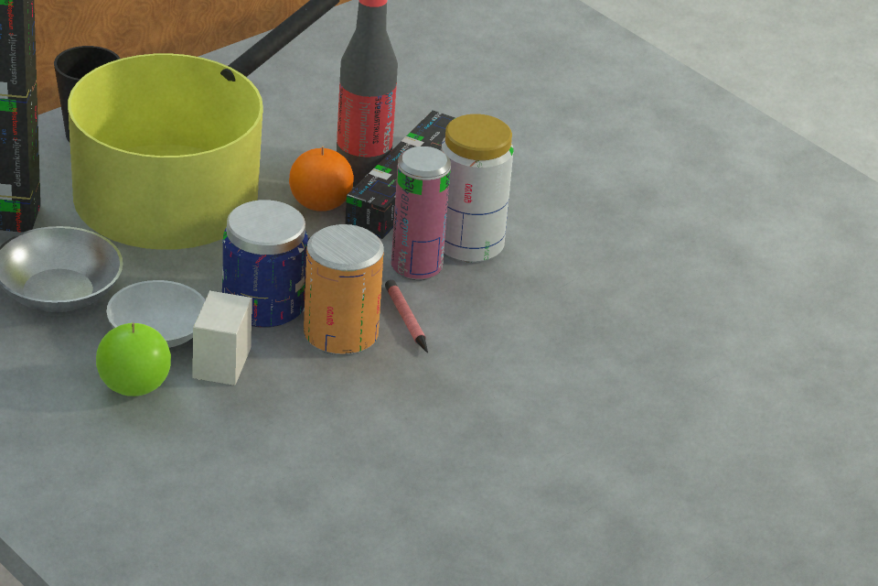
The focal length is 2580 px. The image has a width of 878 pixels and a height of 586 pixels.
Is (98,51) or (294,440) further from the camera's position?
(98,51)

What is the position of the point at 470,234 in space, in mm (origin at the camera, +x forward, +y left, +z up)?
(2635, -32, 59)

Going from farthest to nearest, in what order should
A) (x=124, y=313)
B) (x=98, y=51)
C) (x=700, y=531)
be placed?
(x=98, y=51) > (x=124, y=313) > (x=700, y=531)

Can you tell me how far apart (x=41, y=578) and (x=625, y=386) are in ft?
2.010

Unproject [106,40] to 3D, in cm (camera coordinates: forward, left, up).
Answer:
(321.0, 41.4, 31.4)

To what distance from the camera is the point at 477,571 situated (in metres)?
2.285

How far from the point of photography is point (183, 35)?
3294 mm

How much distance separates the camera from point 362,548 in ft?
7.546

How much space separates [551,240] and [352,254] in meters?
0.308

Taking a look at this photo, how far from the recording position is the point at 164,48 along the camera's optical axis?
3.282 metres

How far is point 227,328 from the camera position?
8.016 ft

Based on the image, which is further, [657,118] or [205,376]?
[657,118]

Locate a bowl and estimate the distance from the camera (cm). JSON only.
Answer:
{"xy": [158, 309], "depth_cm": 255.6}

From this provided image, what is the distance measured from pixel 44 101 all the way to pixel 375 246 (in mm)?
847

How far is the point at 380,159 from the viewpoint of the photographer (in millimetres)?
2746

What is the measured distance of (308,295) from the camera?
98.47 inches

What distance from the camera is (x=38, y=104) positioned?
318.7 cm

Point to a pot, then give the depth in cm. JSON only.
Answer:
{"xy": [171, 124], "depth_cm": 278.3}

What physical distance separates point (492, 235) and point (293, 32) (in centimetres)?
33.0
